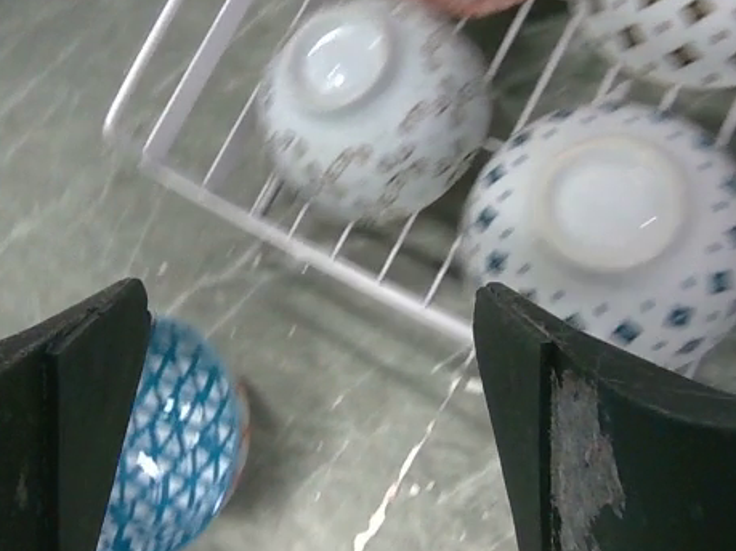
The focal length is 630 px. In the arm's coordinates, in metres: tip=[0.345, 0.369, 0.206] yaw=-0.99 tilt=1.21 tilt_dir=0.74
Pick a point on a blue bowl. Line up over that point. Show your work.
Blue bowl: pixel (185, 446)
Where the gripper would land: (471, 356)
Gap right in the image ≈ -0.122 m
Gap up in the image ≈ -0.043 m
Image right, in the arm's axes = (cos(yaw), sin(yaw)) = (cos(-0.99), sin(-0.99)) = (0.549, -0.836)
Image up, in the arm's axes = (-sin(yaw), cos(yaw)) = (0.836, 0.549)
Move = gap right × image right + gap up × image up = -0.122 × (0.549, -0.836) + (-0.043) × (0.836, 0.549) = (-0.103, 0.078) m
Target = tip + move = (0.345, 0.369) + (-0.103, 0.078) = (0.242, 0.447) m
Length of the move = √((-0.103)² + 0.078²) = 0.129 m
Lined up before the move (within 0.02 m)? 0.129 ≥ 0.02, so no
